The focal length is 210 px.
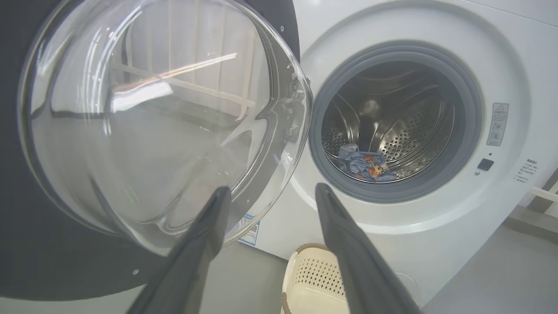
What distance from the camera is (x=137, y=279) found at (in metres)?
0.268

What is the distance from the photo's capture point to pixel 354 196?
20.60 inches

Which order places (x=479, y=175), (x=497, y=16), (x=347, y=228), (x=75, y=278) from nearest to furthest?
(x=347, y=228) → (x=75, y=278) → (x=497, y=16) → (x=479, y=175)

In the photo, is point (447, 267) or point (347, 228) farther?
point (447, 267)

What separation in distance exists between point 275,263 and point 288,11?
635mm

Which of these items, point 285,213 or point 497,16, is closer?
point 497,16

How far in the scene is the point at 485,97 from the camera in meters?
0.373

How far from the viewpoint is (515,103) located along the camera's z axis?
0.361 metres

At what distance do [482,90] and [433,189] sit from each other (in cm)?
21.1

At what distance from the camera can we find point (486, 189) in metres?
0.428

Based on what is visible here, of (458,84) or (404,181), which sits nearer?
(458,84)

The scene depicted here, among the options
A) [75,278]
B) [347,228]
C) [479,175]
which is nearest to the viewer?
[347,228]

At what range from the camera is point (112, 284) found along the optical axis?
0.780ft

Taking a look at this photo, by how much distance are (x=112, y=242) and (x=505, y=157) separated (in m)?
0.653

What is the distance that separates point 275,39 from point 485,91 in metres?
0.397

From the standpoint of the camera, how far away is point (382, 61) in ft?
1.292

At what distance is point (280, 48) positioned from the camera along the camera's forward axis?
260mm

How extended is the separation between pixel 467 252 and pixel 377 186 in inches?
10.08

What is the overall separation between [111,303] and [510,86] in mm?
920

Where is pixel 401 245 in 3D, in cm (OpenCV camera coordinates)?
(29.9, 19.2, 52.0)

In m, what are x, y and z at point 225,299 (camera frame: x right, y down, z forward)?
(-0.141, 0.331, 0.526)

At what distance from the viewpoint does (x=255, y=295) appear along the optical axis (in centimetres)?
55.3

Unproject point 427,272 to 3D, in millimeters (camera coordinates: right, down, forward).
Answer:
(377, 267, 533)
